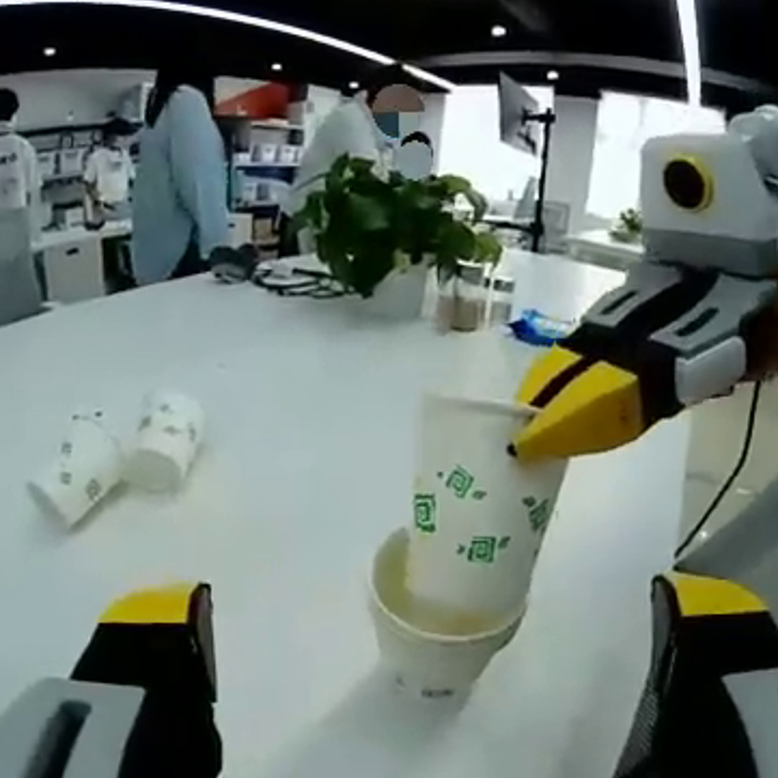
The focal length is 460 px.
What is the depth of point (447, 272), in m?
0.861
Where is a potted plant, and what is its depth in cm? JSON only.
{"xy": [382, 227], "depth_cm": 72.3}
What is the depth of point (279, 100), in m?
5.195
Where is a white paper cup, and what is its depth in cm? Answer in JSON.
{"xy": [483, 503], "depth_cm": 16.7}
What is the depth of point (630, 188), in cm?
490.8
